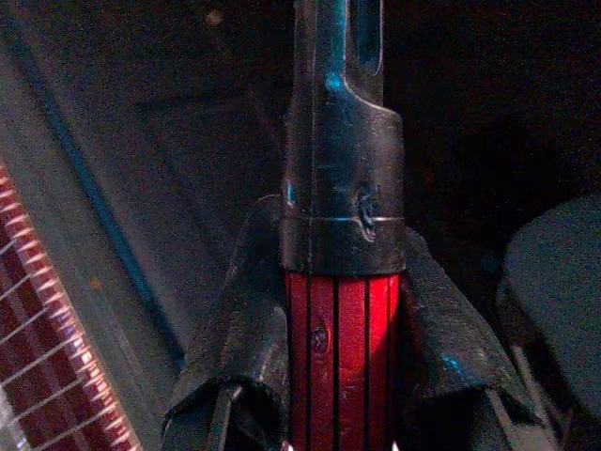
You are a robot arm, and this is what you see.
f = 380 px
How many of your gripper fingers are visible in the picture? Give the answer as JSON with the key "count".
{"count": 2}
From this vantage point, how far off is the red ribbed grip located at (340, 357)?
about 6.1 centimeters
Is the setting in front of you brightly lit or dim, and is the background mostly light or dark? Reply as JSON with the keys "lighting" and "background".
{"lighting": "dim", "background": "dark"}
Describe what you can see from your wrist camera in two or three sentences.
A long object with a grooved red section and a black upper part stands out in the middle, between two black gripper fingers at the bottom of the view. At the left edge is something dark red with a grid of pale lines, and at the right is a dark rounded shape. The rest of the scene is dim and grainy.
